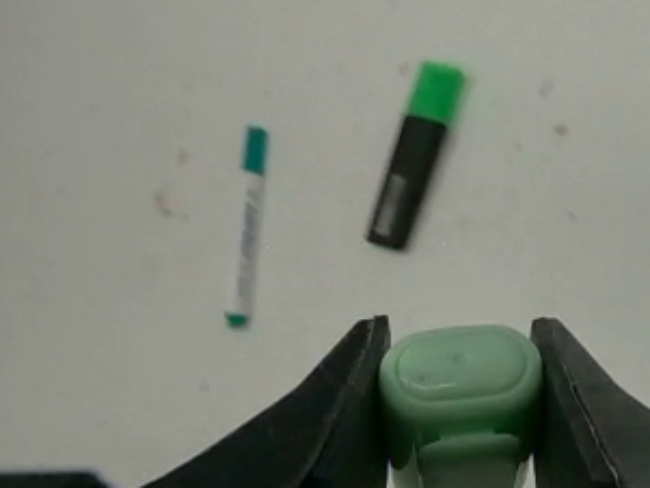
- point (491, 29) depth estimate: 18.3 in
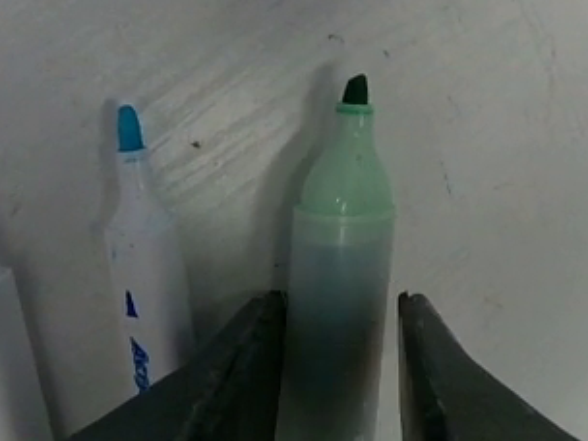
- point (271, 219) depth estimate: 5.9 in
